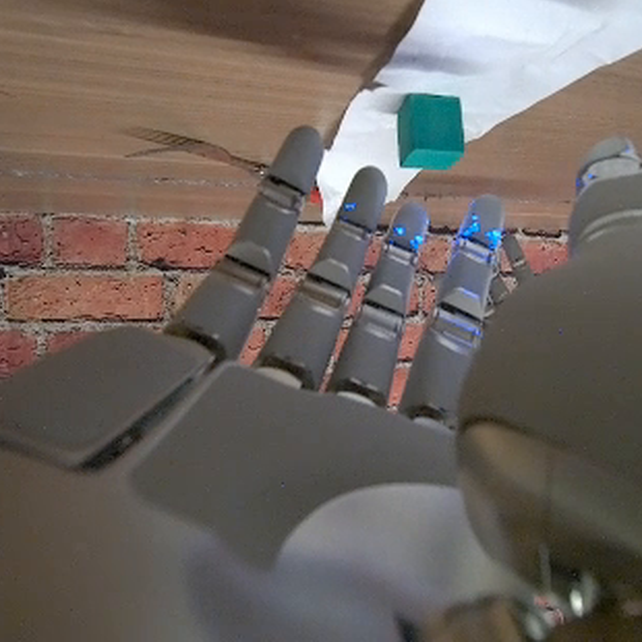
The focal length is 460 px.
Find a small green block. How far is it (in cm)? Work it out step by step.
Location: (429, 127)
Edge pixels: (398, 131), (462, 131)
Size in the image = 462 - 398 = 64 px
Real size ≈ 3.1 cm
Depth = focal length * real size / size in the image = 460 * 3.1 / 64 = 22.3 cm
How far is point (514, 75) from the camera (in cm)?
19.6
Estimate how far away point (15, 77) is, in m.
0.20
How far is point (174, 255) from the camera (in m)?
0.65
